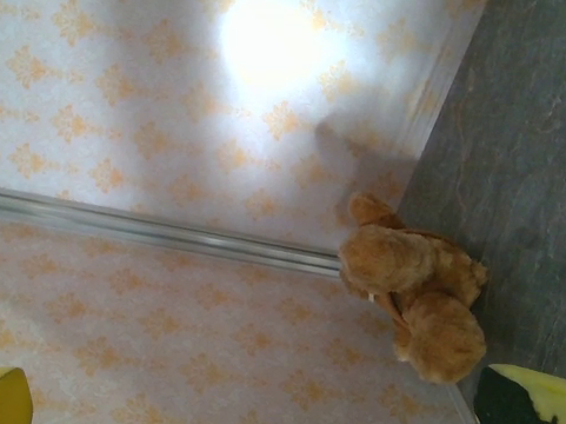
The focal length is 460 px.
need distance pixel (218, 227) to pixel (461, 222)
a: 38.9 inches
b: 14.6 inches
c: 9.0 inches
d: 23.9 inches
Answer:
b
Which sits in front relative to the camera, pixel (54, 172) or pixel (461, 222)?
a: pixel (54, 172)
b: pixel (461, 222)
Answer:
b
Camera distance of pixel (218, 227)?
a: 30.1 inches
b: 52.6 inches
Answer:
a
Do you think pixel (286, 333) or pixel (297, 184) is closer to the camera?
a: pixel (297, 184)
b: pixel (286, 333)
Answer:
b
Distance of pixel (377, 353) from camera < 60 inches?
a: No
b: Yes
Answer:
b
Not the pixel distance, the real one: how far is pixel (286, 333) from pixel (377, 353)?
a: 10.9 inches
b: 50.6 inches
c: 23.5 inches
d: 5.1 inches
Answer:
d
